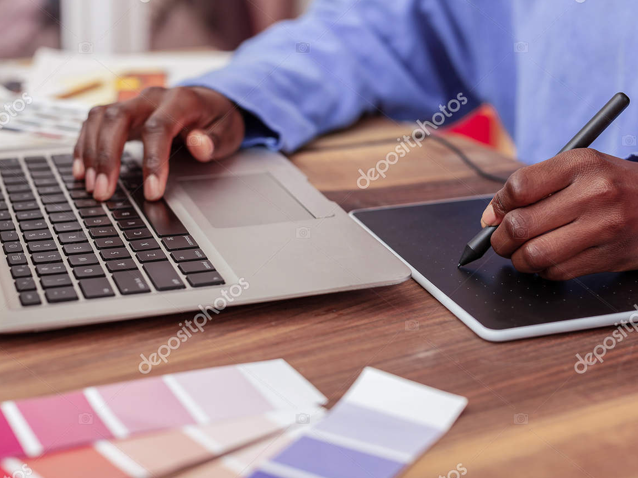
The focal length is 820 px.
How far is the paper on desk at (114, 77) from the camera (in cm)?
122.2
